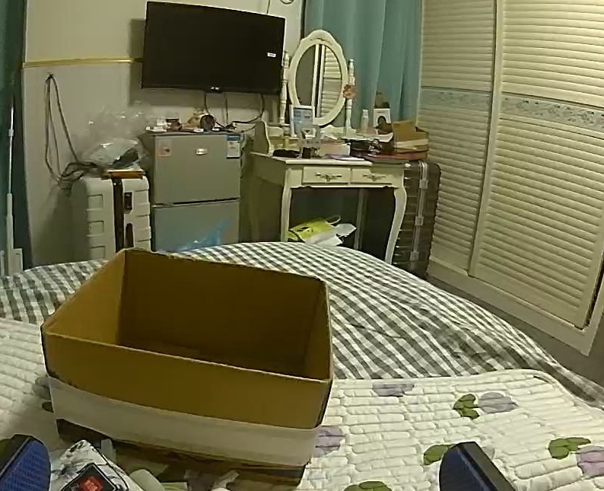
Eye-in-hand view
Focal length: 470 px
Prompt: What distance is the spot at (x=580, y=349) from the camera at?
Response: approx. 200.1 centimeters

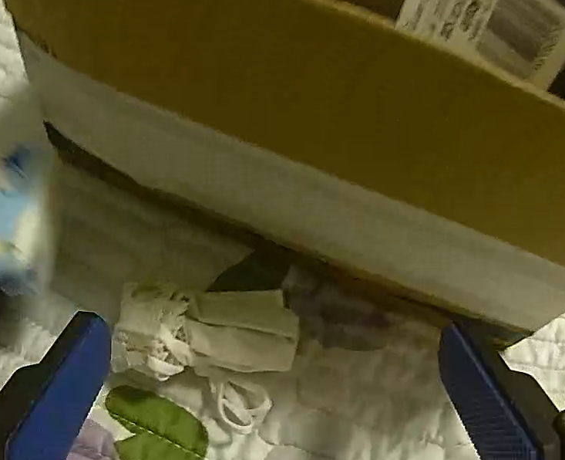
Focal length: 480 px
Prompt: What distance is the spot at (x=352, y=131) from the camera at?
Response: approx. 11.0 centimeters

